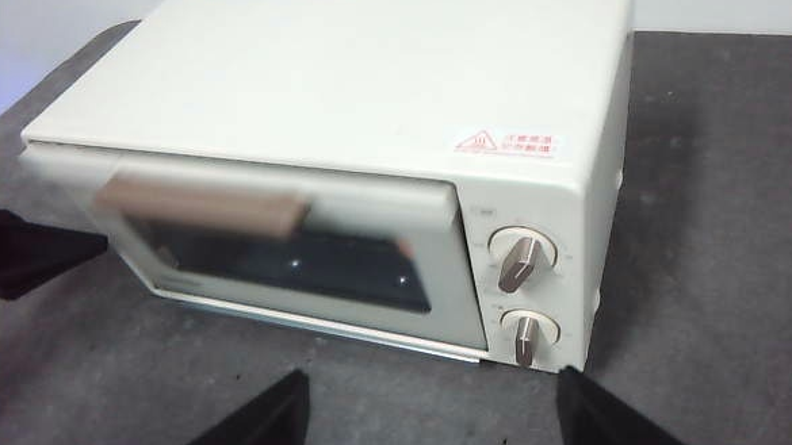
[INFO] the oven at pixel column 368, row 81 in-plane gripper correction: Left: 3.8 cm, up: 2.9 cm.
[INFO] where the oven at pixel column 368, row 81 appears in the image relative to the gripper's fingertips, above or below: Above.
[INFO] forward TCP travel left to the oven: 27.0 cm.
